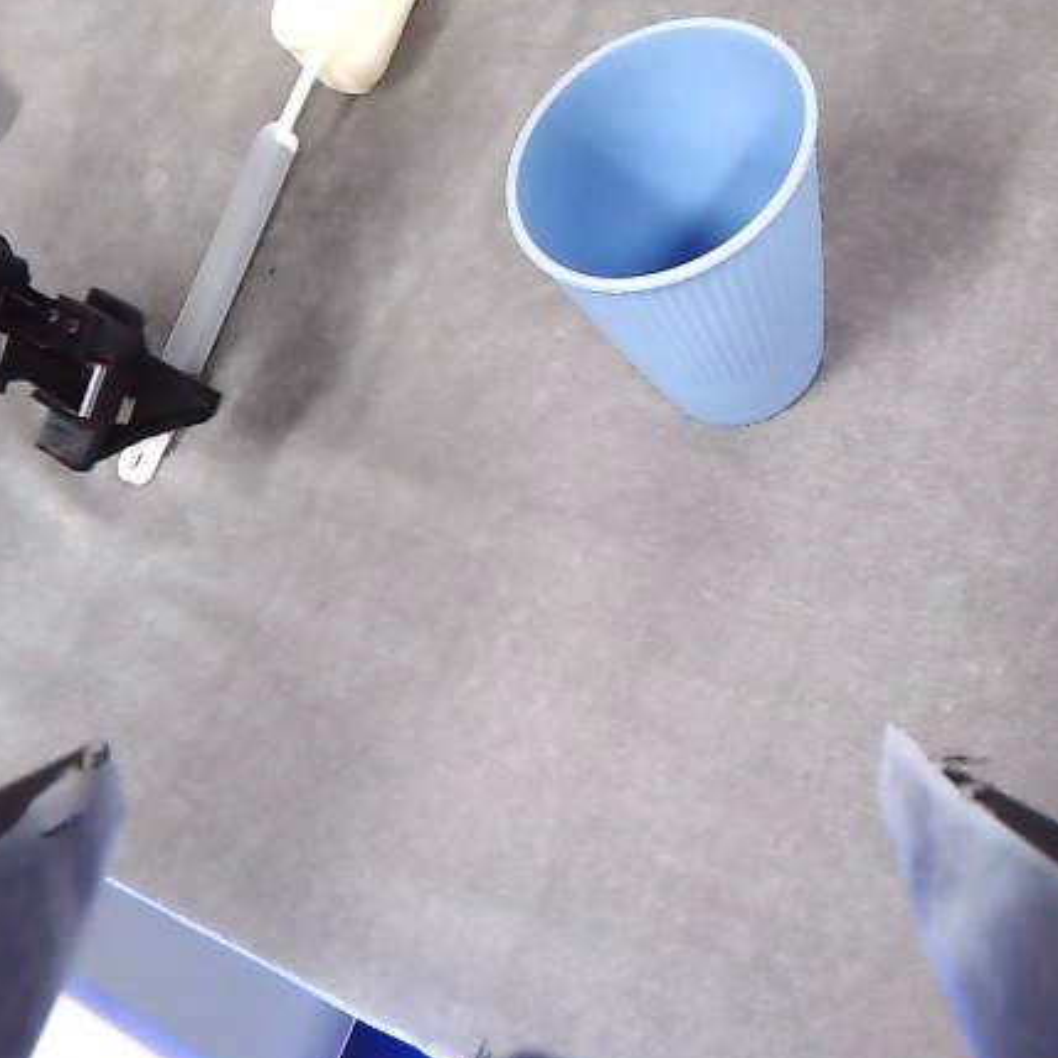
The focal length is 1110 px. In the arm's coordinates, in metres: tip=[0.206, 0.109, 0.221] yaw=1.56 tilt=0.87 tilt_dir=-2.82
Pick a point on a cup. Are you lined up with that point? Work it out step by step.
Cup: pixel (659, 186)
Where the gripper would land if lowered straight down: (779, 955)
Offset right in the picture ~ -0.007 m
Offset up in the picture ~ 0.225 m
Picture right, in the arm's axes = (cos(yaw), sin(yaw)) = (cos(1.56), sin(1.56)) = (0.011, 1.000)
Picture up, in the arm's axes = (-sin(yaw), cos(yaw)) = (-1.000, 0.011)
Move = offset right * picture right + offset up * picture up = -0.007 * (0.011, 1.000) + 0.225 * (-1.000, 0.011) = (-0.225, -0.005) m
Target = tip + move = (0.206, 0.109) + (-0.225, -0.005) = (-0.019, 0.104) m
Distance to move = sqrt((-0.225)**2 + (-0.005)**2) = 0.225 m
Lined up (within 0.02 m)? 0.225 >= 0.02, so no
